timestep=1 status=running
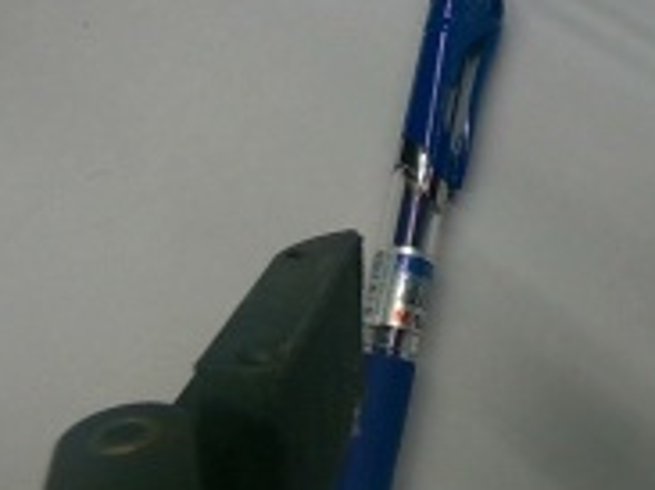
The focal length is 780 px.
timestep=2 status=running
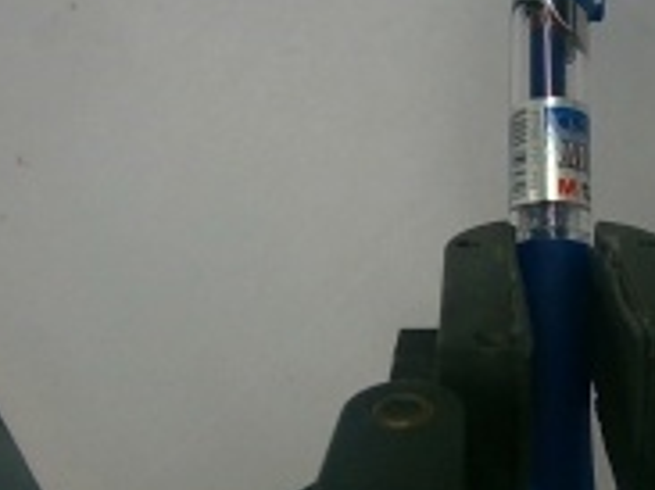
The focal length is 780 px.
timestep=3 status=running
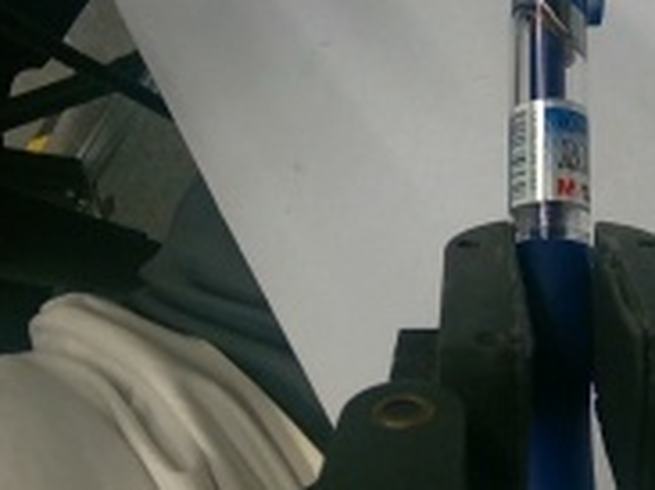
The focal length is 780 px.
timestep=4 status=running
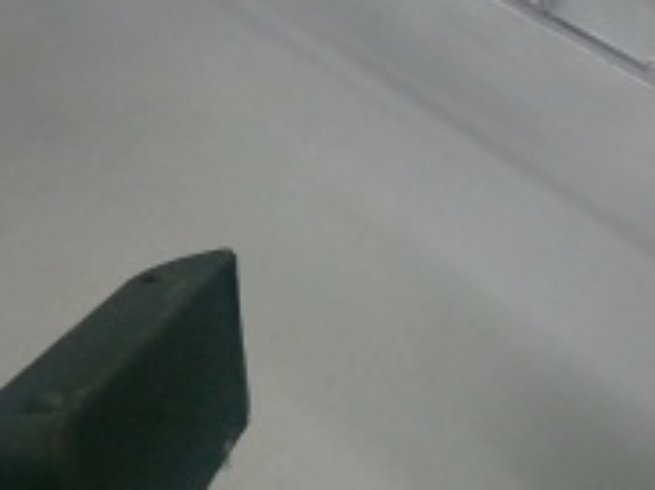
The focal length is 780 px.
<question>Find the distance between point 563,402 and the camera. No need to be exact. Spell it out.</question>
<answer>Sixteen centimetres</answer>
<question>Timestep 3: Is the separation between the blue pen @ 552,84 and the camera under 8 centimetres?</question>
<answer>Nope</answer>
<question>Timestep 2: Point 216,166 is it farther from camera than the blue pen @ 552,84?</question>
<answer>Yep</answer>
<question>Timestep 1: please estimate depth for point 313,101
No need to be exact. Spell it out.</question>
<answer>Eighteen centimetres</answer>
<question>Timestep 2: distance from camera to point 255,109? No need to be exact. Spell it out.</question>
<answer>Nineteen centimetres</answer>
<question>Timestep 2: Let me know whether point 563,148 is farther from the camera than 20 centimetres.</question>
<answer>Nope</answer>
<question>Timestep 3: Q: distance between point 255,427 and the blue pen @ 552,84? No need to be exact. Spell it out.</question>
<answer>Twenty-one centimetres</answer>
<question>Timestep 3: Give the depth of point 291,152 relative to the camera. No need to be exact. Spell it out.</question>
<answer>Twenty-eight centimetres</answer>
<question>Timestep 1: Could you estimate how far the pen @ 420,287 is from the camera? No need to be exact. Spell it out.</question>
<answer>Fifteen centimetres</answer>
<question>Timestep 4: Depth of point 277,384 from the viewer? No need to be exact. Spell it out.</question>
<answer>Eighteen centimetres</answer>
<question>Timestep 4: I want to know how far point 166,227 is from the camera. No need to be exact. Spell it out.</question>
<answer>Twenty-one centimetres</answer>
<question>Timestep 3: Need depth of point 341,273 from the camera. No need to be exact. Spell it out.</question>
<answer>Twenty-five centimetres</answer>
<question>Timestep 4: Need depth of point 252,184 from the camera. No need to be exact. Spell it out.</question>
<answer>Twenty centimetres</answer>
